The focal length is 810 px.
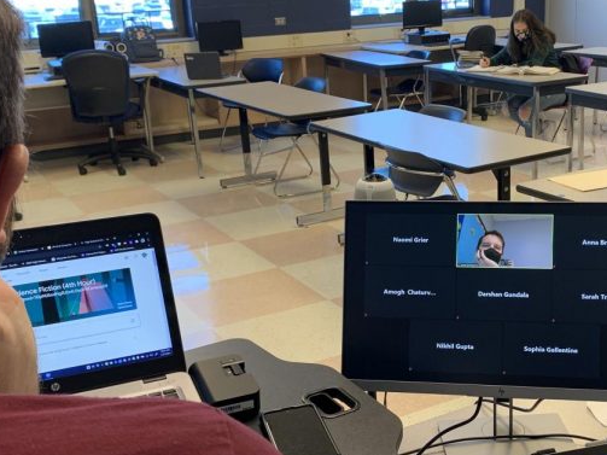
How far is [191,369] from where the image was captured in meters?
1.56

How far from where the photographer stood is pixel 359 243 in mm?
1432

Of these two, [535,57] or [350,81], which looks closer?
[535,57]

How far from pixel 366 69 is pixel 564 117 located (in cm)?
197

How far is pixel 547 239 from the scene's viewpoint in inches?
52.9

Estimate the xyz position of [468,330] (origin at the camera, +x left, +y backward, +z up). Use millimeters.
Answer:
(-286, -1377, -177)

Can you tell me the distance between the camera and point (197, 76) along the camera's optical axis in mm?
7012

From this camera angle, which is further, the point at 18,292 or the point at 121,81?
the point at 121,81

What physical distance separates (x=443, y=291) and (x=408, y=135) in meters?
3.15

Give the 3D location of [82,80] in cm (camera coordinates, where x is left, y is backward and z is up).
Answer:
(173, -676, 116)

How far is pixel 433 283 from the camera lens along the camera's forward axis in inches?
54.8

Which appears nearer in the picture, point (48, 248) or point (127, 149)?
point (48, 248)

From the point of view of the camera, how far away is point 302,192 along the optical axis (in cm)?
618

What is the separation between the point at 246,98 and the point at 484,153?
8.18ft

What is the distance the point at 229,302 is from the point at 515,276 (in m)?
2.91

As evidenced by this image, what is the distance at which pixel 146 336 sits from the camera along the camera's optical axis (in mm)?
1537

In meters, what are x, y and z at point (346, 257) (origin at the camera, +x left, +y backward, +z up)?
(-0.08, -1.42, -0.05)

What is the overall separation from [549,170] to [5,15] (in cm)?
623

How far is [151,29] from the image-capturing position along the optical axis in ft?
27.0

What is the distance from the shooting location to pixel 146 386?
1502 mm

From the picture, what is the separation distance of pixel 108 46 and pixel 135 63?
29cm

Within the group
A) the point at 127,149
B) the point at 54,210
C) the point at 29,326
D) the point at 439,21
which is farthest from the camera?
the point at 439,21

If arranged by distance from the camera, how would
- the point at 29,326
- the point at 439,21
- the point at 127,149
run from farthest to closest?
the point at 439,21 > the point at 127,149 > the point at 29,326
